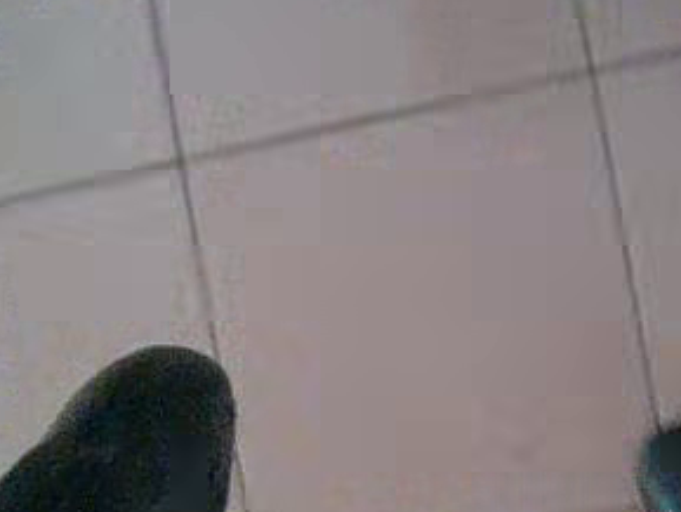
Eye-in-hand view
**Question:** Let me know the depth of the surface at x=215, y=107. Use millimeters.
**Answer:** 678

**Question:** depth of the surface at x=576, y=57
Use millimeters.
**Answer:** 611

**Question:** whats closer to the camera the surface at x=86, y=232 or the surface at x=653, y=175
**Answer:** surface at x=653, y=175

